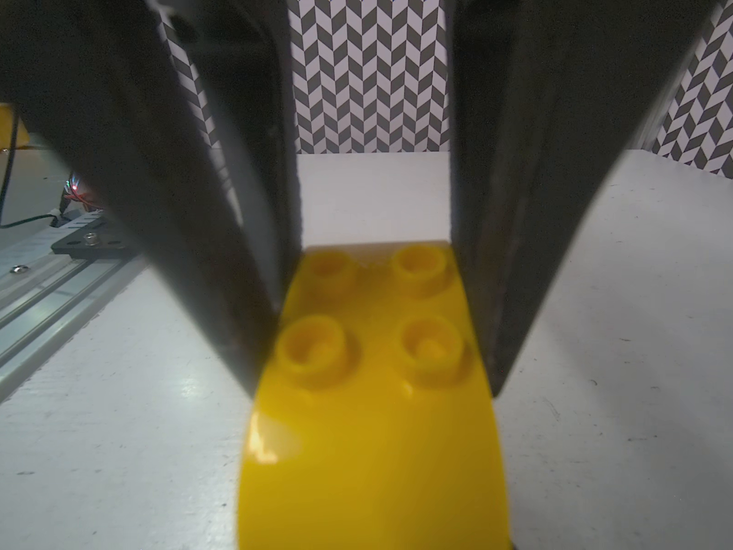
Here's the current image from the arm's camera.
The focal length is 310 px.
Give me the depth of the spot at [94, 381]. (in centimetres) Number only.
15.2

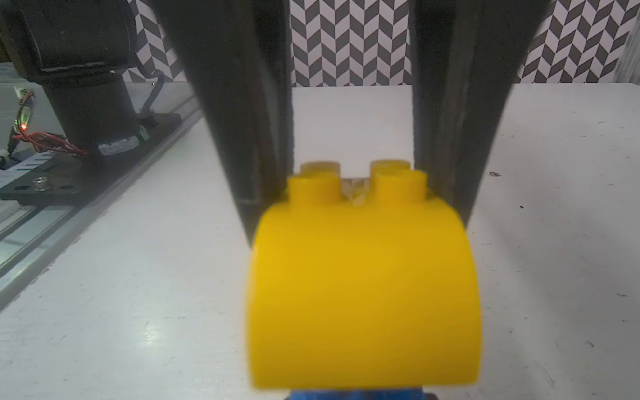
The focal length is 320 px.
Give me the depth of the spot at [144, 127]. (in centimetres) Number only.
36.2

